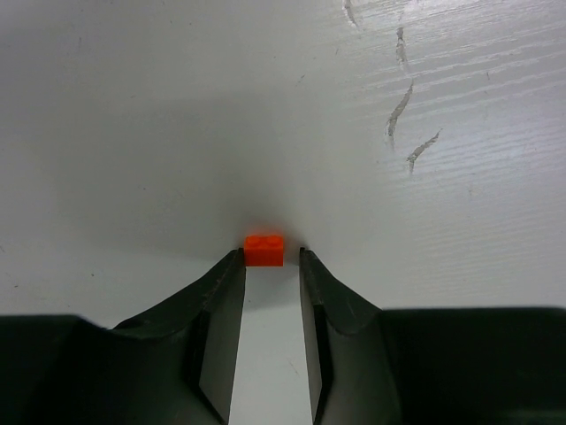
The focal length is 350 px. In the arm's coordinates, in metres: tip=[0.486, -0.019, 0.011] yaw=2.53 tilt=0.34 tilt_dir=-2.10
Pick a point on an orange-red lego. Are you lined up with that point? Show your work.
Orange-red lego: at (263, 251)
Spot straight below the gripper: (270, 256)
Offset right in the picture ≈ -0.002 m
Offset up in the picture ≈ 0.007 m
Picture right, in the arm's axes = (cos(yaw), sin(yaw)) = (cos(2.53), sin(2.53)) = (-0.819, 0.574)
Picture up, in the arm's axes = (-sin(yaw), cos(yaw)) = (-0.574, -0.819)
Move = offset right × picture right + offset up × picture up = -0.002 × (-0.819, 0.574) + 0.007 × (-0.574, -0.819) = (-0.002, -0.007) m
New position = tip + move = (0.486, -0.019) + (-0.002, -0.007) = (0.484, -0.026) m
Length of the move = √((-0.002)² + (-0.007)²) = 0.007 m
Lined up (within 0.02 m)? 0.007 < 0.02, so yes
